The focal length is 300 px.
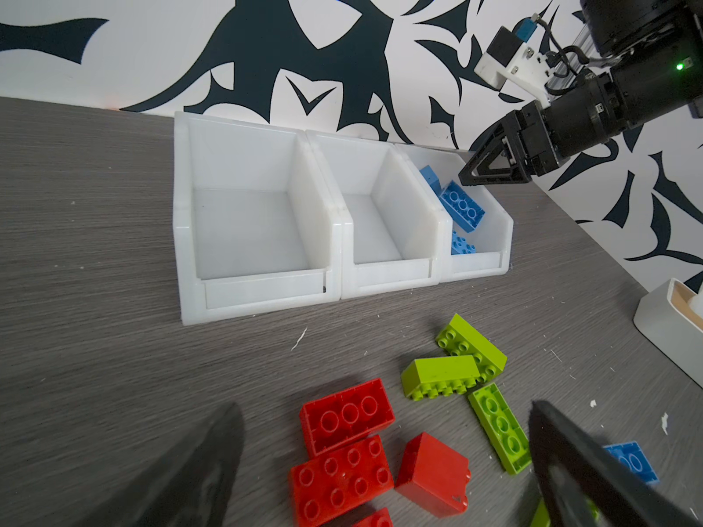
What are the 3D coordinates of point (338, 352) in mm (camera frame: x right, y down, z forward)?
(-9, 75, 271)

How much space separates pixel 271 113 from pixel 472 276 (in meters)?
0.402

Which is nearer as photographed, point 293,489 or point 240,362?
point 293,489

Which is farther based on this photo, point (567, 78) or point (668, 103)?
point (567, 78)

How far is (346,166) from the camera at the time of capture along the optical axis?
0.378 m

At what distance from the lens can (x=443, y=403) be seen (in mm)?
268

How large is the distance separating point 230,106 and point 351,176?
231mm

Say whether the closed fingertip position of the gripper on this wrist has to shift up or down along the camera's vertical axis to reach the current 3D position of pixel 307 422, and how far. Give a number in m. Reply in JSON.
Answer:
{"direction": "down", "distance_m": 0.054}

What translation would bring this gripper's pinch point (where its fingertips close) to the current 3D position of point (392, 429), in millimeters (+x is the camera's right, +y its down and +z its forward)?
(26, 79, 148)

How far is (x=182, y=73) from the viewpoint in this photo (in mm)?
420

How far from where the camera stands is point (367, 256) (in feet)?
1.160

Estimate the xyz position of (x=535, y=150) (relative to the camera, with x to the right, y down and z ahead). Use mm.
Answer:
(185, -105, 272)

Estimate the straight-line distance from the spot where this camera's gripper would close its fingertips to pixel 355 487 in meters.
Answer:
0.129

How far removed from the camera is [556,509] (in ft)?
0.252

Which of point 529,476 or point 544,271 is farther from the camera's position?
point 544,271

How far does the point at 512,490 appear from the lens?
0.780 ft

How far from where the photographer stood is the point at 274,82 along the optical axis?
0.466 metres

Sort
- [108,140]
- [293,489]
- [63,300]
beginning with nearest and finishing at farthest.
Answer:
[293,489] → [63,300] → [108,140]

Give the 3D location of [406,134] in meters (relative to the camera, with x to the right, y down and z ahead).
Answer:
(0.125, -0.267, 0.628)

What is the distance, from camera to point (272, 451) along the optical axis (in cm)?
21.4

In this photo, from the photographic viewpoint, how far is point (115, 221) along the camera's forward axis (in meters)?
0.293

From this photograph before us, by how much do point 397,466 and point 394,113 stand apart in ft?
1.838

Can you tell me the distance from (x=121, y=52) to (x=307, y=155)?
0.285 meters

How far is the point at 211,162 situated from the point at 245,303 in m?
0.165

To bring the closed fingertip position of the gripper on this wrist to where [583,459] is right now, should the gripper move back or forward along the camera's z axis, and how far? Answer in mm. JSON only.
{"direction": "back", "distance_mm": 30}

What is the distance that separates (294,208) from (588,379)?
405 millimetres

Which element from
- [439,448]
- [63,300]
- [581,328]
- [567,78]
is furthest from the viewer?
[581,328]
